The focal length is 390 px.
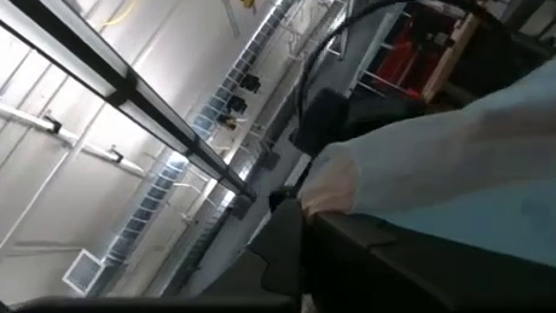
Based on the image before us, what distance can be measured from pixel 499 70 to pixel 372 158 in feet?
12.125

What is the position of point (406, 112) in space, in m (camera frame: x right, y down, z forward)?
(0.090, -0.031, 0.278)

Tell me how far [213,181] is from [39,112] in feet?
8.433

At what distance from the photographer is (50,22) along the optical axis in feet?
4.478

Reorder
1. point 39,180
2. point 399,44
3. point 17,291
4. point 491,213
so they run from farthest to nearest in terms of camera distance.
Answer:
1. point 399,44
2. point 17,291
3. point 39,180
4. point 491,213

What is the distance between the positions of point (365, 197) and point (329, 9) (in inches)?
220.13

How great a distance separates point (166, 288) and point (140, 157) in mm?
1827

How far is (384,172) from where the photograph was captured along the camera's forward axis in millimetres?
92

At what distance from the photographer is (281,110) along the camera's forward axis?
5.385m

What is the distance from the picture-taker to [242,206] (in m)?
5.286

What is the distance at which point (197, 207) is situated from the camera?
5008mm

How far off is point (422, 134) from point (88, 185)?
3.844 meters

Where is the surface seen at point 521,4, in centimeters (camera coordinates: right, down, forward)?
(187.2, -117.4, 302.8)

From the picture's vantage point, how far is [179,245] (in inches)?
196.56

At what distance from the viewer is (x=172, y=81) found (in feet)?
11.998

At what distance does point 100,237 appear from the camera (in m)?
3.999

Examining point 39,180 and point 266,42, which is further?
point 266,42

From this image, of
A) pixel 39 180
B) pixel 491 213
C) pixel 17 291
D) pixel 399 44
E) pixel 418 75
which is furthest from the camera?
pixel 399 44

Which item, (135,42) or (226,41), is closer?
(135,42)

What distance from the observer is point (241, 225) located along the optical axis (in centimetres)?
520.9

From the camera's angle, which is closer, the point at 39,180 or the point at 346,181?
the point at 346,181

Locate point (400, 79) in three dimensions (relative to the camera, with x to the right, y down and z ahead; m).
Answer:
(1.378, -0.874, 4.436)
